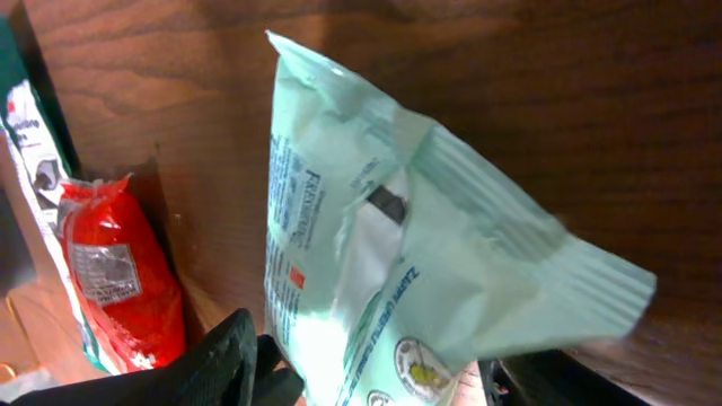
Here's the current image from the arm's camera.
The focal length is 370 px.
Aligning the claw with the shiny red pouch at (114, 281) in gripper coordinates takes 0.122 meters to the left and 0.041 meters down.
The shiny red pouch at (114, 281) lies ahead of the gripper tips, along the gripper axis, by 0.076 meters.
